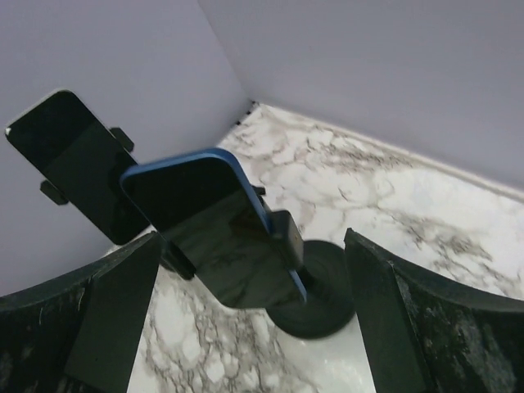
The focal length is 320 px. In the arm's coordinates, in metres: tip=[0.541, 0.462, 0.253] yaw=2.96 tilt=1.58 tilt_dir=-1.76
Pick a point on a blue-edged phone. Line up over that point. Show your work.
Blue-edged phone: at (197, 196)
Going straight down, the gripper lands at: (343, 359)
Gap right in the picture ~ -0.029 m
Gap up in the picture ~ 0.031 m
Picture right, in the arm's axes = (cos(yaw), sin(yaw)) = (cos(2.96), sin(2.96)) = (-0.984, 0.181)
Picture up, in the arm's axes = (-sin(yaw), cos(yaw)) = (-0.181, -0.984)
Move = gap right * picture right + gap up * picture up = -0.029 * (-0.984, 0.181) + 0.031 * (-0.181, -0.984) = (0.023, -0.036) m
Goal = tip + move = (0.541, 0.462) + (0.023, -0.036) = (0.564, 0.426) m
Distance to move = sqrt(0.023**2 + (-0.036)**2) = 0.043 m
Lined up before moving (within 0.02 m)? 0.043 >= 0.02, so no
